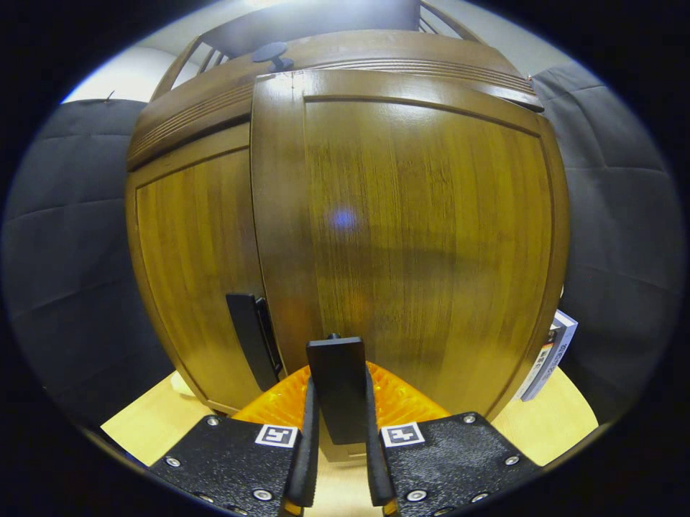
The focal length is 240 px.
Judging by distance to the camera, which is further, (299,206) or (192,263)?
(192,263)

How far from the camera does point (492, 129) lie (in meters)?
0.110

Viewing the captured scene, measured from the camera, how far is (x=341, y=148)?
4.77 inches

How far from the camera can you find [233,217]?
20.4cm

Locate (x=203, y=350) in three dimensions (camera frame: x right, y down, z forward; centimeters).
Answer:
(-20.8, 15.2, 26.4)

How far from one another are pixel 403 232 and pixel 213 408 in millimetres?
514

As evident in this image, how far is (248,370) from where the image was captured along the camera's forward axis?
0.254m

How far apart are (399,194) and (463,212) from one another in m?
0.043

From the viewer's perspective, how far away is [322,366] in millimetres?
108

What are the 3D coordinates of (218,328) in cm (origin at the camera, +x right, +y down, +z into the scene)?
(-15.7, 9.8, 24.4)

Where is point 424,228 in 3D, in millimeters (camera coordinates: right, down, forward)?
(48, -21, 133)

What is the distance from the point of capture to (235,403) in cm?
29.7

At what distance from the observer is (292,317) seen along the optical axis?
0.140m

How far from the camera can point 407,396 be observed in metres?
0.087

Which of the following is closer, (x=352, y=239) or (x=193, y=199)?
(x=352, y=239)

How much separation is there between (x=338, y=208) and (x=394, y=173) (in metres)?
0.041

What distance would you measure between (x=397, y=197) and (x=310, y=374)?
0.419 feet

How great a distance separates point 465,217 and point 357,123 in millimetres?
94

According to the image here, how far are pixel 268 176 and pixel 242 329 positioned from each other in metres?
0.156

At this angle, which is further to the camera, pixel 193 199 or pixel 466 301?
pixel 193 199

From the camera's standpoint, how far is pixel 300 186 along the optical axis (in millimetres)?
123
